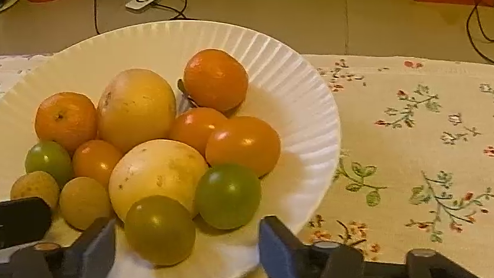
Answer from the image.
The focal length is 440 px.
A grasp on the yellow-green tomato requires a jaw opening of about 3 cm.
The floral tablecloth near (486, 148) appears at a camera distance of 22 cm.
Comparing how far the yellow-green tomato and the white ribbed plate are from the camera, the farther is the white ribbed plate.
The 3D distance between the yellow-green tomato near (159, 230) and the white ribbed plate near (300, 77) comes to 12 cm.
